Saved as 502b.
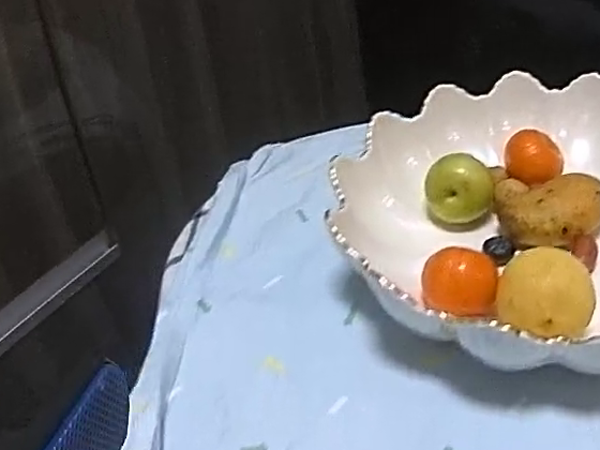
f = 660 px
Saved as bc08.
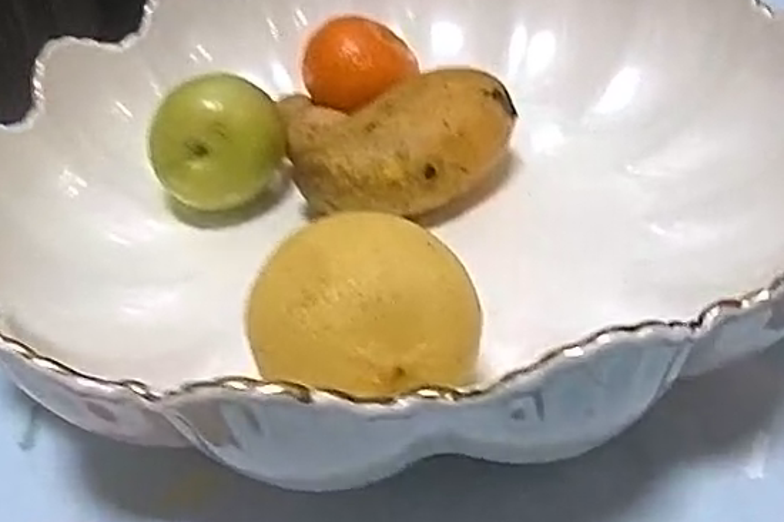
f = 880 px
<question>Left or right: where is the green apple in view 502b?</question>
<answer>Right.</answer>
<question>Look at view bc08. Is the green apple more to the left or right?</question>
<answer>Left.</answer>
